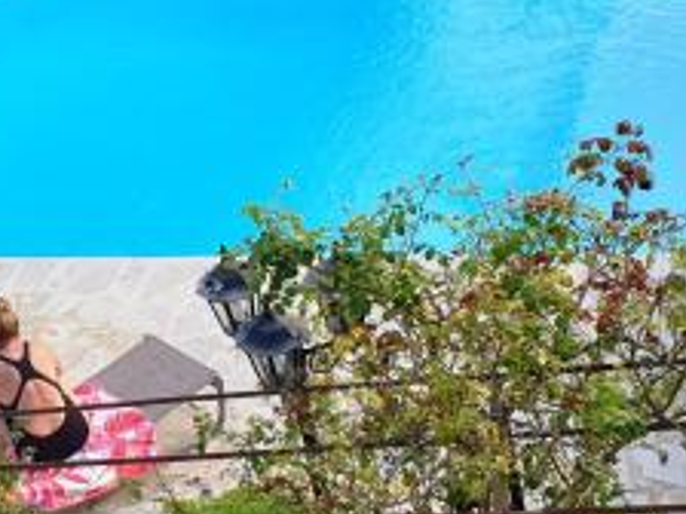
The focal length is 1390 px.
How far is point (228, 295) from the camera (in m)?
5.352
